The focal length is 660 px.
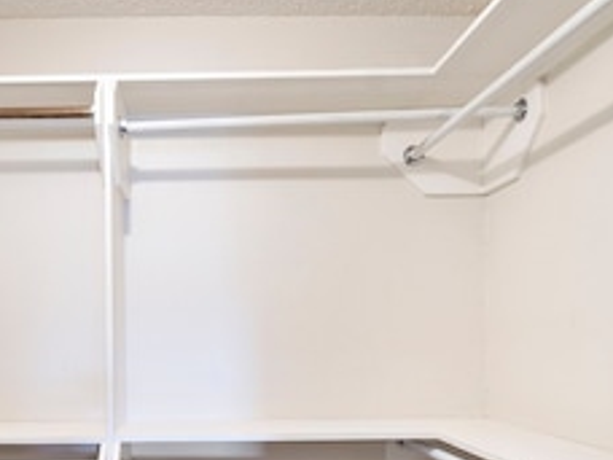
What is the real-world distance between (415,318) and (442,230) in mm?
280

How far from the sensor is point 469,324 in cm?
206

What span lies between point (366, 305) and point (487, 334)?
1.21 ft

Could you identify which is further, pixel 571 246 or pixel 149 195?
pixel 149 195

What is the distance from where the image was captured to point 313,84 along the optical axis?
69.0 inches

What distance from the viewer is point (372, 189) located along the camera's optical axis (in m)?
2.08

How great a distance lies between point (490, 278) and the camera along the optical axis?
81.2 inches

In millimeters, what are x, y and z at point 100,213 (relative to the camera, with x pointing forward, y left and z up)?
(1936, 634, 38)

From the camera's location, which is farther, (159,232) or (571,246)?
(159,232)

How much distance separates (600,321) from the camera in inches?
60.3

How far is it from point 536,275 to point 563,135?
1.15 ft

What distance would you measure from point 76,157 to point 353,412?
44.6 inches

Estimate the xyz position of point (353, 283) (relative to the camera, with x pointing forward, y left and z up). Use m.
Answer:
(2.03, -0.12, -0.18)

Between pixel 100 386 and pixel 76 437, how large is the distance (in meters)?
0.32

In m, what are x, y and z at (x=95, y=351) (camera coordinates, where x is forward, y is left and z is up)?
(1.88, 0.65, -0.37)

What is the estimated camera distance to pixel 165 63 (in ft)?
6.63

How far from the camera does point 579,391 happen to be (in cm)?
158

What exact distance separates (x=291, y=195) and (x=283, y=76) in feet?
1.51

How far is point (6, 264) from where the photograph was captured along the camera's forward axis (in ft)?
6.15

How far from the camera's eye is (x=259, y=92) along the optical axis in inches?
72.1
